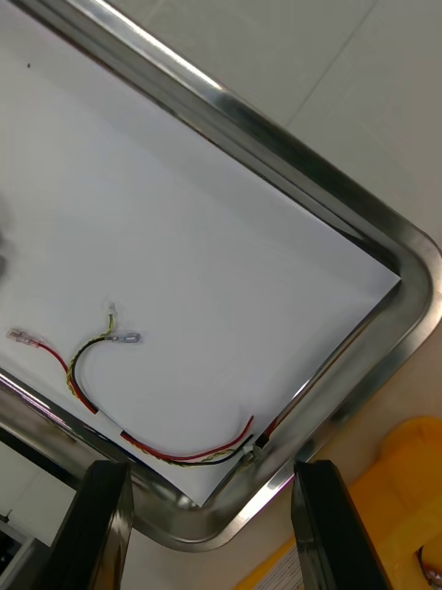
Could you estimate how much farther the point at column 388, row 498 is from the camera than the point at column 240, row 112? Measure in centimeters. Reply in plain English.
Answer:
Subtracting the depth of the point at column 240, row 112 from that of the point at column 388, row 498 gives 4.5 cm.
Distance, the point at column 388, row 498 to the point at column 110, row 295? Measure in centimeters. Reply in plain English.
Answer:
distance from the point at column 388, row 498 to the point at column 110, row 295 is roughly 21.6 cm
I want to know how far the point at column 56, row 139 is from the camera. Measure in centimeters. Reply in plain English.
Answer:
The camera is separated from the point at column 56, row 139 by 21.6 cm.
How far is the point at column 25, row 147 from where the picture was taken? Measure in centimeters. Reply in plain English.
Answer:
The point at column 25, row 147 has a depth from the camera of 21.9 cm.
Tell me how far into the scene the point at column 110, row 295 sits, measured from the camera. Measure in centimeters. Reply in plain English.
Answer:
The range from the camera to the point at column 110, row 295 is 23.8 cm.
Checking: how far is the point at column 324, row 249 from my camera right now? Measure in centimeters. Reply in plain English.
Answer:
The distance from the camera to the point at column 324, row 249 comes out to 21.6 cm.
